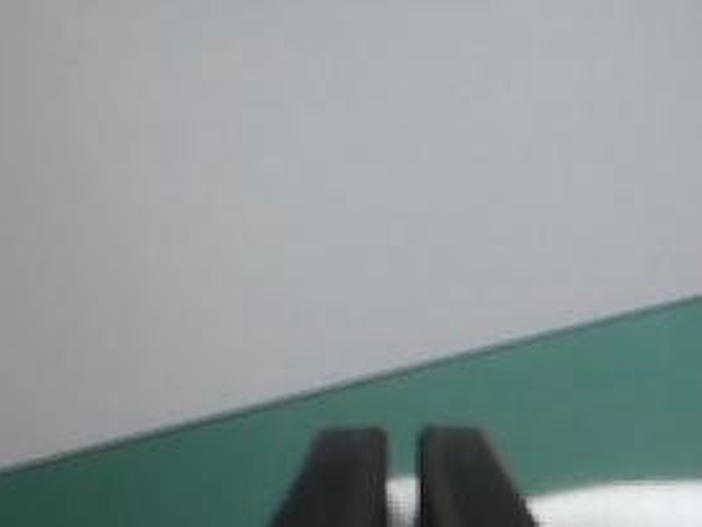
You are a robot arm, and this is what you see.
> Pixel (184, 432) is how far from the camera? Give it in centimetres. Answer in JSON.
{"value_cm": 58.2}
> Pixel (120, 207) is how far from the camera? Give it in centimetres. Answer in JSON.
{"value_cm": 68.3}
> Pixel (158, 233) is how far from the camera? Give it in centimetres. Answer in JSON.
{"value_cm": 66.9}
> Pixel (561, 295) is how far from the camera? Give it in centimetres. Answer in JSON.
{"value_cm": 63.5}
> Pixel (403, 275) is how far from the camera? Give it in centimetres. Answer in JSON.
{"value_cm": 64.6}
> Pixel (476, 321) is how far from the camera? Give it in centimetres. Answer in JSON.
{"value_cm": 62.4}
